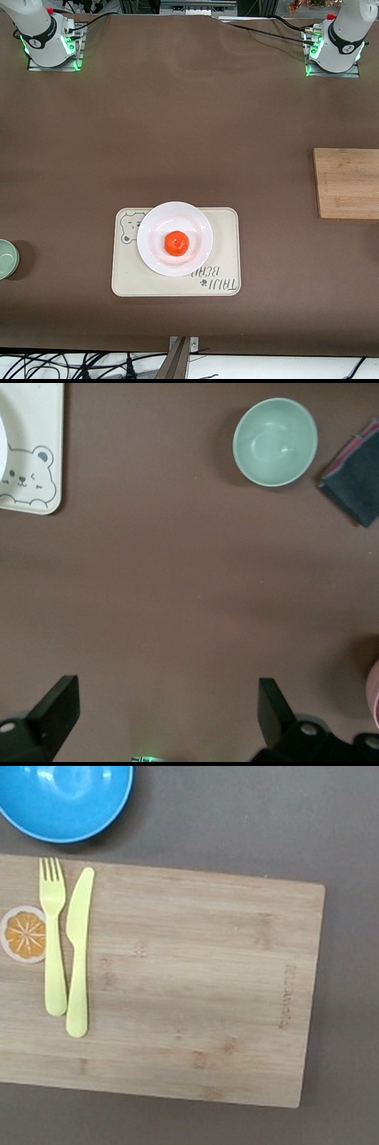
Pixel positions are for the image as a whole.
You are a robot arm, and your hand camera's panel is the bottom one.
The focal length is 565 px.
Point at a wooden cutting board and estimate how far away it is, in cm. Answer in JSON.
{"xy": [190, 981], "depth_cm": 57.7}
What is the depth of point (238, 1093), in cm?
59.8
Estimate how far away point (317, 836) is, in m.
0.567
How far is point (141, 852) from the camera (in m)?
0.568
